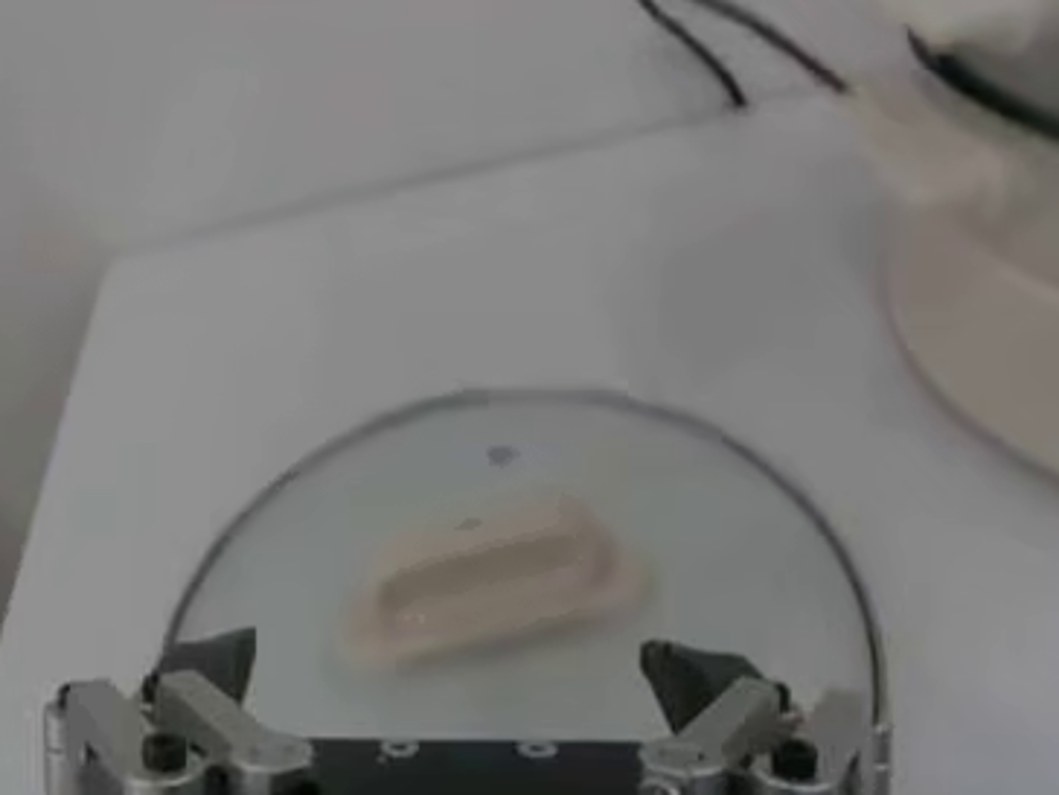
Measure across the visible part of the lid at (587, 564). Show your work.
Actual size ≈ 27.3 cm
Edge pixels: (202, 564), (850, 564)
Apparent size = 850 - 202 = 648 px
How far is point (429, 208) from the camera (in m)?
0.633
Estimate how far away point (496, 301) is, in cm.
54.6
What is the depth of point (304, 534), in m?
0.432
